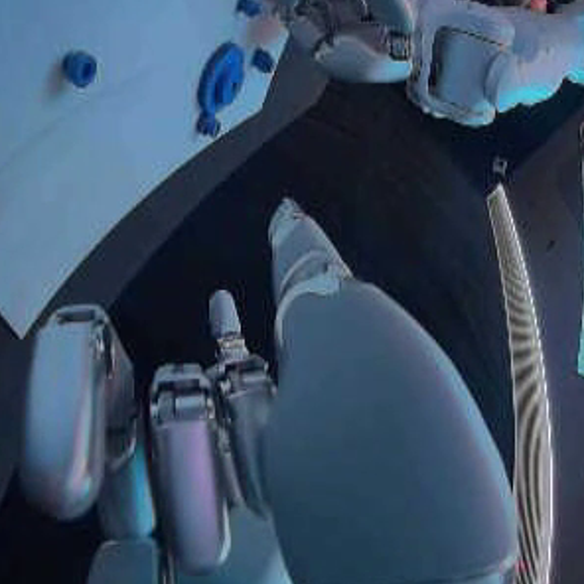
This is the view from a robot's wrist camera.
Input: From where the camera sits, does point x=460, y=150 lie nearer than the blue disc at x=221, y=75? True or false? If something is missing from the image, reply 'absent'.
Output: false
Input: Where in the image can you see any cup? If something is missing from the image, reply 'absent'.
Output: absent
